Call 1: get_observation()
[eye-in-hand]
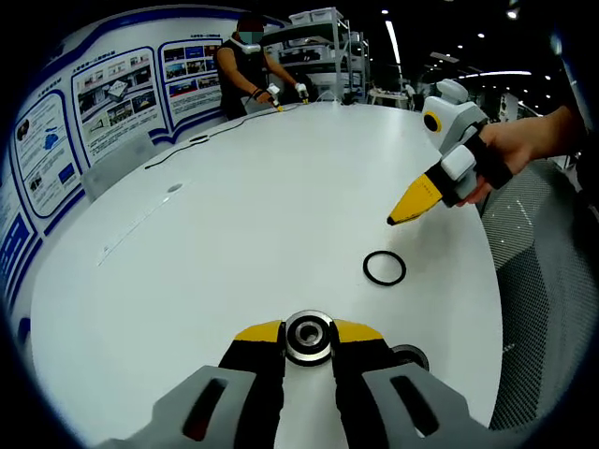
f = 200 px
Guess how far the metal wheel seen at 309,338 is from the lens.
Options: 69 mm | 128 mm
128 mm
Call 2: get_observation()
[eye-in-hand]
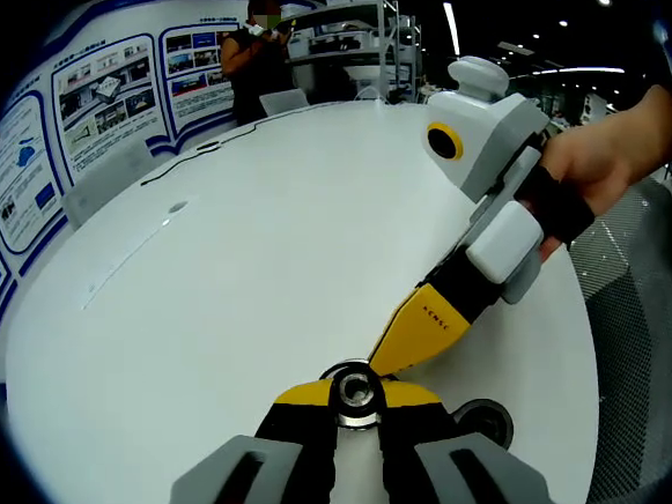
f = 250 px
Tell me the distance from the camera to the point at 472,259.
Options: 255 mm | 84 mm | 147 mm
84 mm
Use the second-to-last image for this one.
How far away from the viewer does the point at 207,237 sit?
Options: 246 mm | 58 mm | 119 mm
246 mm
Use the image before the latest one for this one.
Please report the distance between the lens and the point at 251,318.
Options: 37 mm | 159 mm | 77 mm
159 mm
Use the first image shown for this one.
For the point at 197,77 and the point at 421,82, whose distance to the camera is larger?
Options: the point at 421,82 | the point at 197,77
the point at 421,82
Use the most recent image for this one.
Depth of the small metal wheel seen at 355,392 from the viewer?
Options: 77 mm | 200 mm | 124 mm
124 mm
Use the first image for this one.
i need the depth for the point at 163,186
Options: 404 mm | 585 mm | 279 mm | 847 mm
404 mm
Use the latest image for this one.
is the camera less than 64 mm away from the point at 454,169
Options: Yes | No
No
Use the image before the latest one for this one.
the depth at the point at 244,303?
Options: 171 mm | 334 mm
171 mm
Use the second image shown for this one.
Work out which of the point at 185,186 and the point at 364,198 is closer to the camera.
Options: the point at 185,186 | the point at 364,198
the point at 364,198
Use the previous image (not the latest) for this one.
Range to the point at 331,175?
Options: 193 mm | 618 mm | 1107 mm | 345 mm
345 mm
